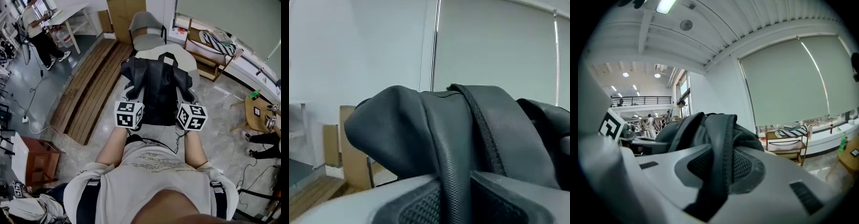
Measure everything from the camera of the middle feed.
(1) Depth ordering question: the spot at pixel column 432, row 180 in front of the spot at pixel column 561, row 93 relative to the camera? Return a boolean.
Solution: True
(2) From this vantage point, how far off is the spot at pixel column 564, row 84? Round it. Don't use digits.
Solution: One hundred thirty-nine centimetres.
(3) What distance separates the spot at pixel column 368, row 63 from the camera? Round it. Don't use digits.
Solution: One hundred forty-three centimetres.
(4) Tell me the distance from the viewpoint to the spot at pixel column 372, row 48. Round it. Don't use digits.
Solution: One hundred forty-one centimetres.
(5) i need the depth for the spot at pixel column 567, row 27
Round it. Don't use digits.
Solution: One hundred twenty-seven centimetres.
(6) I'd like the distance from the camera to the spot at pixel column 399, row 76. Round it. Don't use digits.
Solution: One hundred forty-three centimetres.
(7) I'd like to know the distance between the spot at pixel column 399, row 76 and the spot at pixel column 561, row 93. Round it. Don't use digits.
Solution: Two hundred five centimetres.
